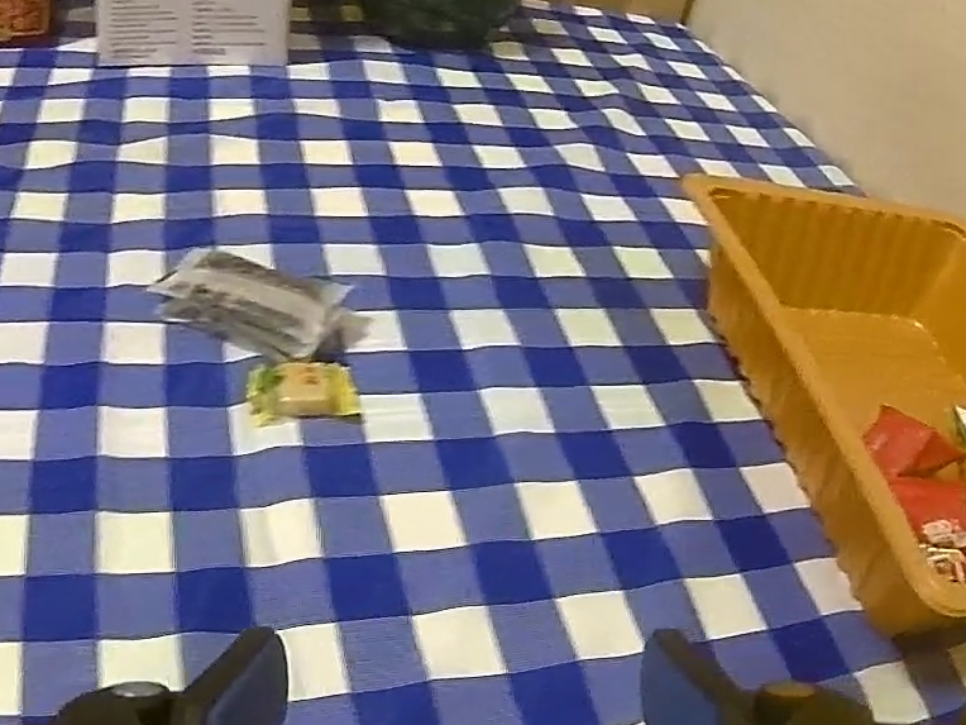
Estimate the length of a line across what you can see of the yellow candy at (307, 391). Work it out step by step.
True size: about 4.7 cm
Endpoints: (246, 395), (354, 388)
Size in the image = sqrt((354 - 246)^2 + (395 - 388)^2) = 108 px
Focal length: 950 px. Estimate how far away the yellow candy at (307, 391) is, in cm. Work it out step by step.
Depth = focal length * true size / size in the image = 950 * 4.7 / 108 = 41.3 cm
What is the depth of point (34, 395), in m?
0.38
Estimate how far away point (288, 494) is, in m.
0.37
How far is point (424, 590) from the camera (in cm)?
34.4
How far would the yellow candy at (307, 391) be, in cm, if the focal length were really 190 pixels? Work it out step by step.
Depth = focal length * true size / size in the image = 190 * 4.7 / 108 = 8.3 cm
